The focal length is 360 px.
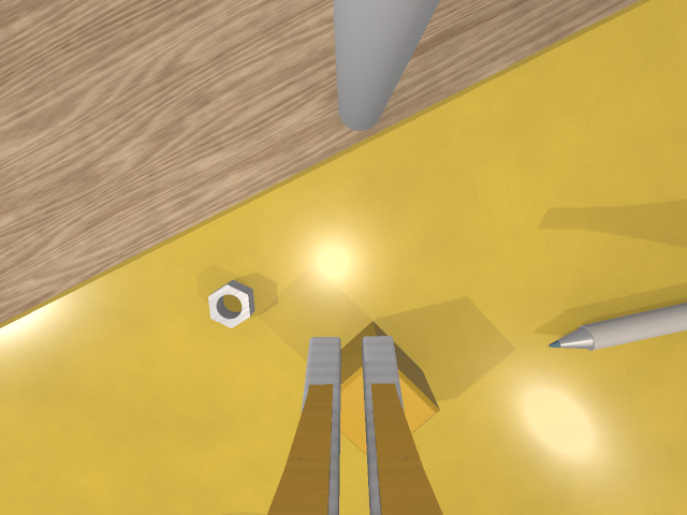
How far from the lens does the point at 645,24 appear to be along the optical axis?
0.439 feet

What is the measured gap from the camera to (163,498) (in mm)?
170

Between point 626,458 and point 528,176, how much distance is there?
0.463 ft

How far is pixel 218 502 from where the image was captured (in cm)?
17.1

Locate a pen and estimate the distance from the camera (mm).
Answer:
(626, 328), 145 mm

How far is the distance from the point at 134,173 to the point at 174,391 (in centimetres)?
73.9

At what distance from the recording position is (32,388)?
0.524ft

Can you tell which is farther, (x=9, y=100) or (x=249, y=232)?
(x=9, y=100)

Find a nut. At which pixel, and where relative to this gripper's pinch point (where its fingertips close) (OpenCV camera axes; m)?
[223,311], offset (-0.052, 0.001, 0.063)

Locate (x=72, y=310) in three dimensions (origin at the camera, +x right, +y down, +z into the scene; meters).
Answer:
(-0.116, 0.023, 0.153)

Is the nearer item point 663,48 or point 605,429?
point 663,48

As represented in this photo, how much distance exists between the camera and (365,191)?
0.145 m

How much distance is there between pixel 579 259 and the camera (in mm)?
150

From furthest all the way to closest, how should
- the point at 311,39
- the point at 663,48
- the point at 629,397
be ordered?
the point at 311,39 → the point at 629,397 → the point at 663,48

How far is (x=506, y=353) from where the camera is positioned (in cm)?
15.8

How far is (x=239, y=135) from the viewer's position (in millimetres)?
744

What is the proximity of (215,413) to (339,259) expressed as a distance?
9.1cm

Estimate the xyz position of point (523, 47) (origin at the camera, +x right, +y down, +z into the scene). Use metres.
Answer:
(0.359, -0.419, 0.716)

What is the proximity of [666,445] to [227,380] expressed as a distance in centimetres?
20.4
